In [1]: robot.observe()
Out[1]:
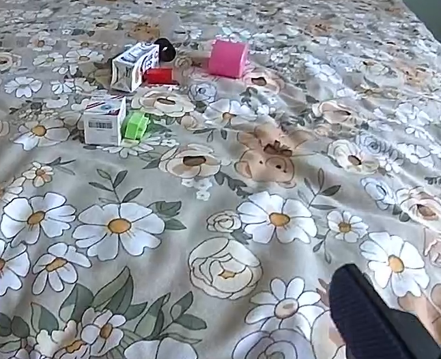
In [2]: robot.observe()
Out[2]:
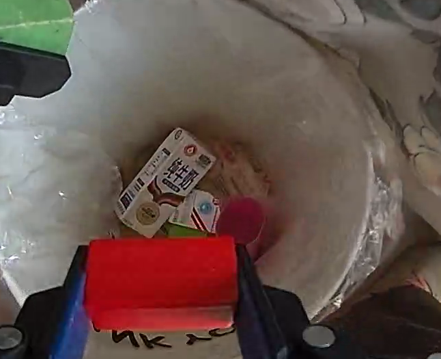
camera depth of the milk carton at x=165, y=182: 450 millimeters.
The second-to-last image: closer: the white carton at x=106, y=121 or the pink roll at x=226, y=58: The white carton.
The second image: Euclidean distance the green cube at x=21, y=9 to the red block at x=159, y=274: 87 millimeters.
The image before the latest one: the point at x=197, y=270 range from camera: 343 millimeters.
